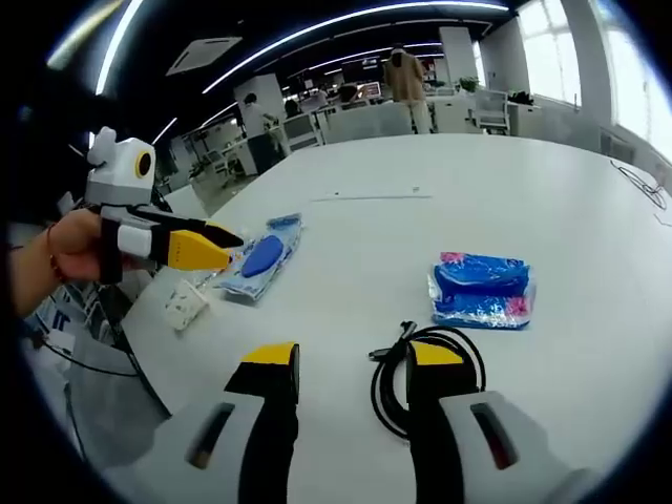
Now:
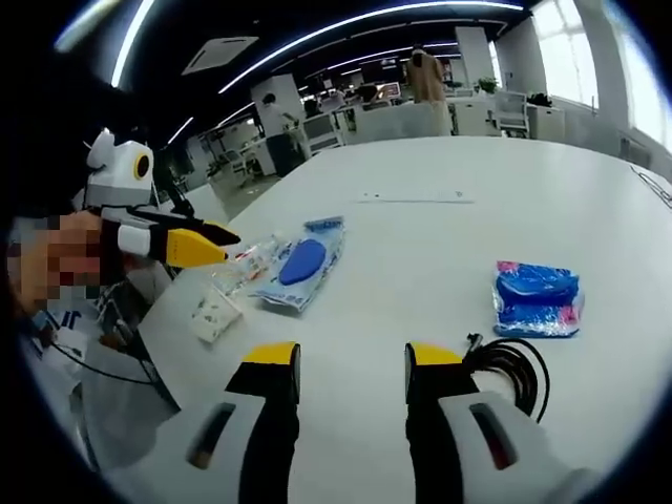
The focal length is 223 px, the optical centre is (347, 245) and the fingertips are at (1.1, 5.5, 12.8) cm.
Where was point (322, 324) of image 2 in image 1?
[277, 313]
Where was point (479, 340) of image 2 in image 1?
[412, 328]
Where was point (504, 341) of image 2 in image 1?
[435, 329]
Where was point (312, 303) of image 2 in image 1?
[267, 293]
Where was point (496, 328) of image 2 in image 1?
[433, 317]
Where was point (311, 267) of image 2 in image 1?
[269, 261]
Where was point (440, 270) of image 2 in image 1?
[384, 262]
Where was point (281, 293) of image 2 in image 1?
[241, 284]
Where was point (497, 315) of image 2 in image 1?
[433, 304]
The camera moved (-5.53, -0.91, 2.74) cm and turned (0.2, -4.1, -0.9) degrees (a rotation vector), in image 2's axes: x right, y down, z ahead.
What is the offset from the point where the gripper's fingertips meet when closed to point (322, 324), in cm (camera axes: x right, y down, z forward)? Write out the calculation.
Match in image 1: (277, 313)
Lens distortion: too large to triangulate
Depth ≈ 28.9 cm
Right of the camera ≈ -3.3 cm
Down from the camera ≈ 10.9 cm
Offset = (right, down, depth) − fingertips = (-3.3, 10.9, 28.9) − (1.1, 5.5, 12.8) = (-4.4, 5.4, 16.1) cm
Would the fingertips close on that exact spot? no
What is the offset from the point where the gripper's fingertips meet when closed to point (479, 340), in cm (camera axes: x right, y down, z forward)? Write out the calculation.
Match in image 1: (412, 328)
Lens distortion: too large to triangulate
Depth ≈ 19.1 cm
Right of the camera ≈ 14.1 cm
Down from the camera ≈ 10.2 cm
Offset = (right, down, depth) − fingertips = (14.1, 10.2, 19.1) − (1.1, 5.5, 12.8) = (13.0, 4.7, 6.3) cm
Would the fingertips close on that exact spot? no
